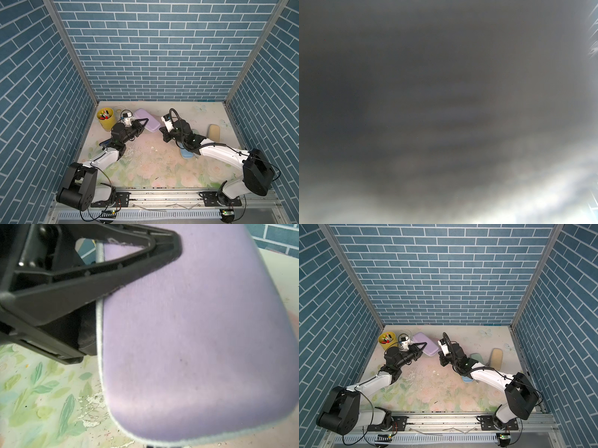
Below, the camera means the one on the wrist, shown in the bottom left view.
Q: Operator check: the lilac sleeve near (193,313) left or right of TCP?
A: Right
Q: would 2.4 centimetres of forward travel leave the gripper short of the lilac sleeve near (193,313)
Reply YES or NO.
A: NO
